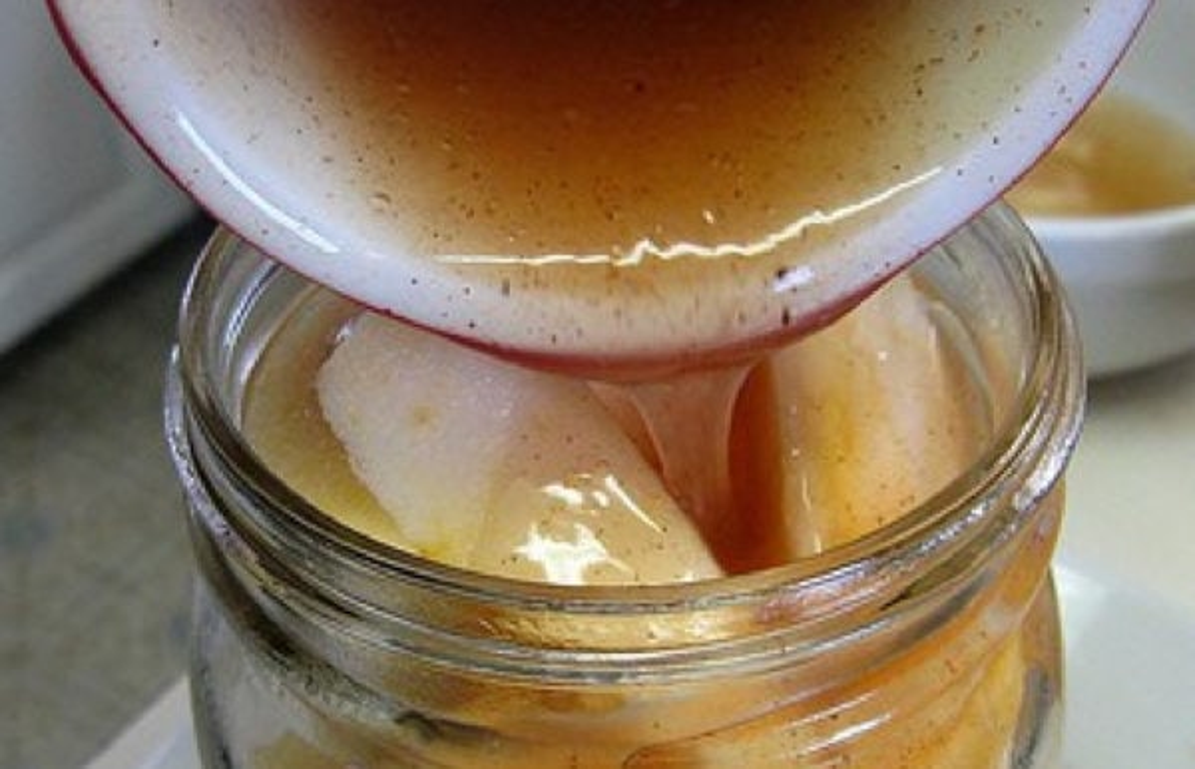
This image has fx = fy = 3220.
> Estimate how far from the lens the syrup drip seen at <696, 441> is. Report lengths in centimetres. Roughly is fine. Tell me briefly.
I'd say 28 centimeters.
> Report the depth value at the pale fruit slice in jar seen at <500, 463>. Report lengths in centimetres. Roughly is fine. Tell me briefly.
About 28 centimeters from the camera.
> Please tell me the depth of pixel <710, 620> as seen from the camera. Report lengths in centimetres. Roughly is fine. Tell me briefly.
I'd estimate 26 centimeters.
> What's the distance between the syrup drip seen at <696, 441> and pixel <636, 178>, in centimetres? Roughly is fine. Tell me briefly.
Around 3 centimeters.
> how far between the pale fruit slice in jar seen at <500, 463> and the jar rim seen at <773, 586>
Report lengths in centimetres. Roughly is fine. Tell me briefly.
Approximately 3 centimeters.
